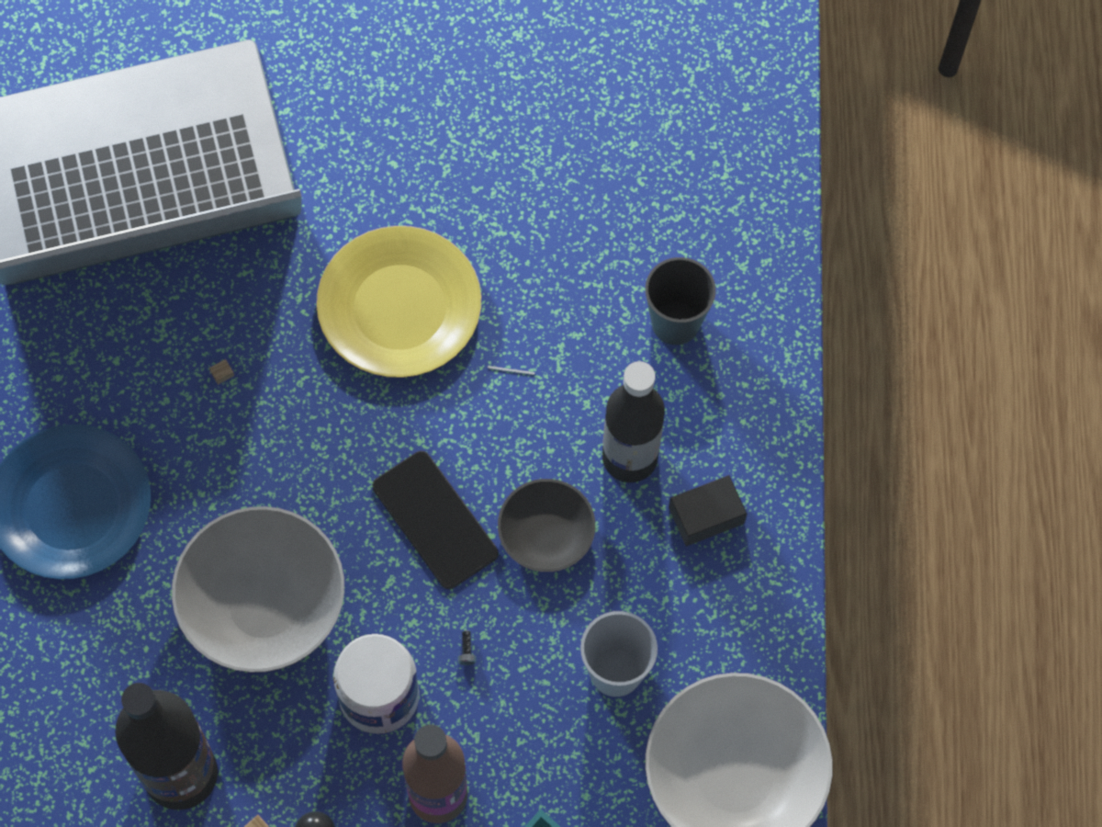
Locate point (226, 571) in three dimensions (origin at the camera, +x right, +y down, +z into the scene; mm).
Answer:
(-338, 164, 2607)

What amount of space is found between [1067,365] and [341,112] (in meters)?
1.120

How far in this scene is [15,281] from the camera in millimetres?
2712

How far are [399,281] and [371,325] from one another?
6.0 centimetres

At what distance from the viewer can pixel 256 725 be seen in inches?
100.80

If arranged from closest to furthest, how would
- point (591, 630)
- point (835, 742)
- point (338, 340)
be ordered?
point (591, 630), point (338, 340), point (835, 742)

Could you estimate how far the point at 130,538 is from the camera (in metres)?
2.609

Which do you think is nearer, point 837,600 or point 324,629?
point 324,629

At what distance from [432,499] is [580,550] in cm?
16.7

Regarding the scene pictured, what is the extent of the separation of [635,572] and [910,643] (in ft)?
2.386

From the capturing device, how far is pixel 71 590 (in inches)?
102.73

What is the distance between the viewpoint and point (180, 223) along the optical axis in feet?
8.338

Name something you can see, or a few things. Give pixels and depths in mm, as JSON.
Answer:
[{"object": "cup", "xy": [618, 651], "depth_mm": 2588}, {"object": "plate", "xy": [399, 300], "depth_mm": 2726}]

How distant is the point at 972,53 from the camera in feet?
11.617

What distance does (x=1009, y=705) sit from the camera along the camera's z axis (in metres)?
3.205

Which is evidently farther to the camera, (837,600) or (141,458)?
(837,600)

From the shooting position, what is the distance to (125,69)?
2.814 m

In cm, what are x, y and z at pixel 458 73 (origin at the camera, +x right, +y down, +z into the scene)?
(-10.4, -38.4, 283.1)
